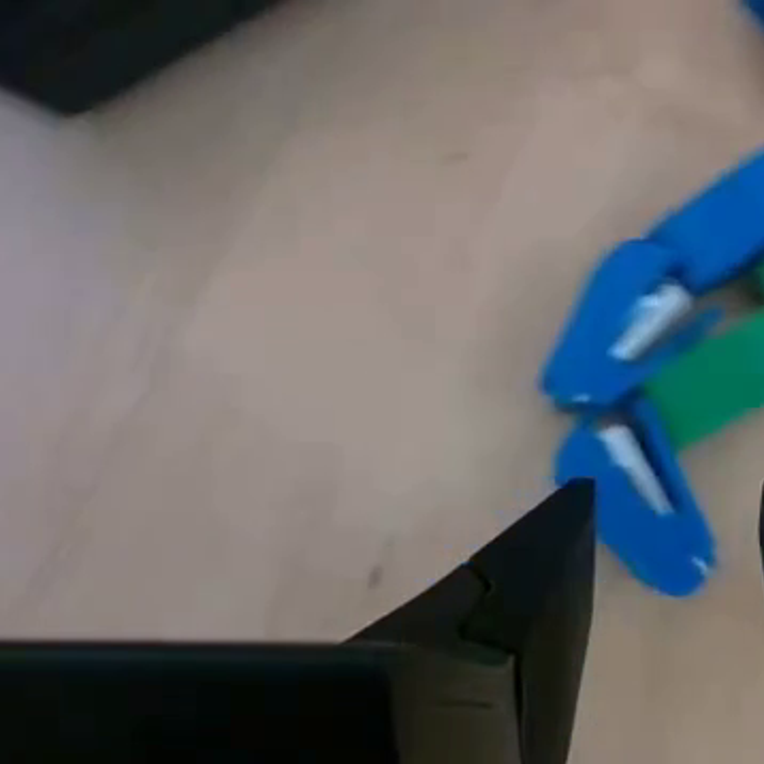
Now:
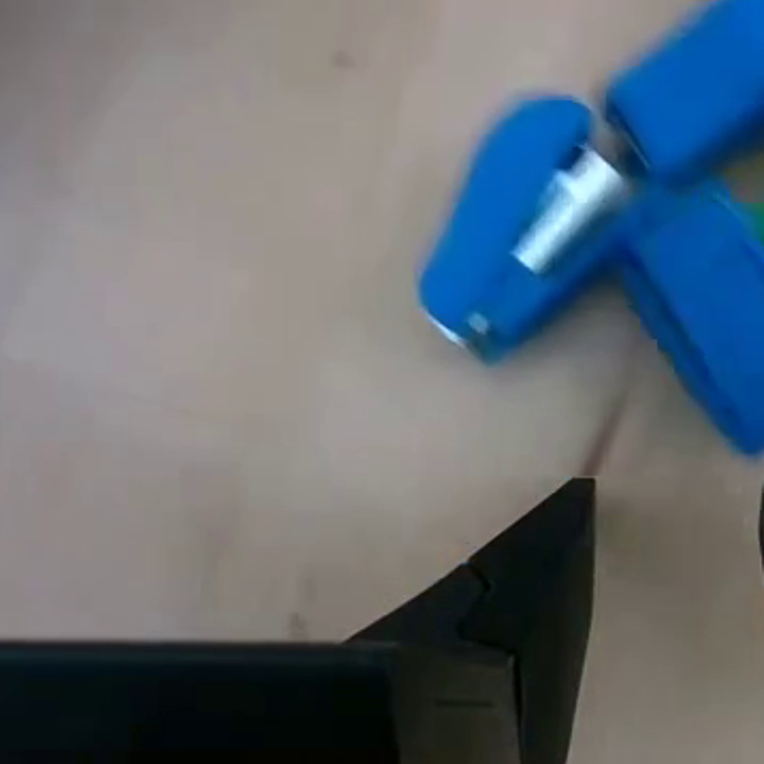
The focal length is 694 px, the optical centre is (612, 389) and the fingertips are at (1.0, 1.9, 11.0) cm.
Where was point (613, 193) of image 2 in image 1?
[682, 310]
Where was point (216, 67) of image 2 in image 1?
[363, 152]
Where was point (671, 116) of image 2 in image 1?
[703, 248]
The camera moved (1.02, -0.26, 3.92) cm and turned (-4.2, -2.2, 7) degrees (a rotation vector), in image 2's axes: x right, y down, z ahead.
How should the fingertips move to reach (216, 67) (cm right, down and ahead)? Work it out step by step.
Match in image 1: (363, 152)
Lens distortion: small
Without the rotation = (363, 152) rotated by (4.2, 2.2, -7) degrees = (356, 129)
Shift in x = 356 − 216 = 140 px
Pixels from centre = 356 − 612 = -256 px
Depth = (focal length × move right − pixels from centre × move ahead) ÷ shift = (694 × 1.02 − (-256) × 3.92) ÷ 140 = (707.88 − (-1003.52)) ÷ 140 = 1711.4 ÷ 140 = 12.2 cm
Right of the camera = (x − centre x) × depth ÷ focal length = (216 − 612) × 12.2 ÷ 694 = -7.0 cm
Down from the camera = (y − centre y) × depth ÷ focal length = (67 − 389) × 12.2 ÷ 694 = -5.7 cm
From the fingertips = (right, down, depth) − fingertips = (-7.0, -5.7, 12.2) − (1.0, 1.9, 11.0) = (-8.0, -7.6, 1.2) cm
Is that point where the fingertips would close? no
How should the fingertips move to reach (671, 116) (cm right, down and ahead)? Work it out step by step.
Match in image 1: (703, 248)
Lens distortion: small
Without the rotation = (703, 248) rotated by (4.2, 2.2, -7) degrees = (711, 181)
Shift in y = 181 − 116 = 65 px
Pixels from centre = 181 − 389 = -208 px
Depth = (focal length × move down − pixels from centre × move ahead) ÷ shift = (694 × (-0.26) − (-208) × 3.92) ÷ 65 = (-180.44 − (-815.36)) ÷ 65 = 634.92 ÷ 65 = 9.8 cm
Right of the camera = (x − centre x) × depth ÷ focal length = (671 − 612) × 9.8 ÷ 694 = 0.8 cm
Down from the camera = (y − centre y) × depth ÷ focal length = (116 − 389) × 9.8 ÷ 694 = -3.9 cm
From the fingertips = (right, down, depth) − fingertips = (0.8, -3.9, 9.8) − (1.0, 1.9, 11.0) = (-0.2, -5.8, -1.2) cm
Is that point where the fingertips would close? no
